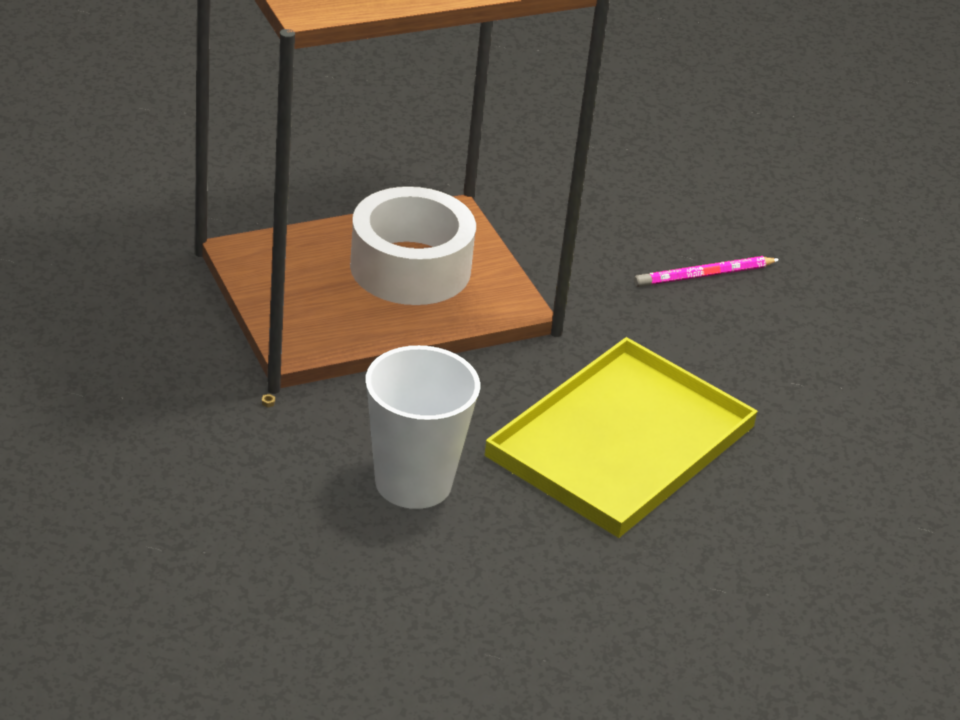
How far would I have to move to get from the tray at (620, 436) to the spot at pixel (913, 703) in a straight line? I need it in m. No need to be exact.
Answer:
0.3 m
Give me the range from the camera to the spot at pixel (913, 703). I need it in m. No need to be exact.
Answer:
1.6 m
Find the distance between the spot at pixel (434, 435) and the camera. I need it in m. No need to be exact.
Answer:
1.6 m
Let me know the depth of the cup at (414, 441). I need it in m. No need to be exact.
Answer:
1.6 m
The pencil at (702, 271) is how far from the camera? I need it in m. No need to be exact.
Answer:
1.9 m
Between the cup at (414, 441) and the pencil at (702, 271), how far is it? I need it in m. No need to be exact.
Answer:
0.4 m
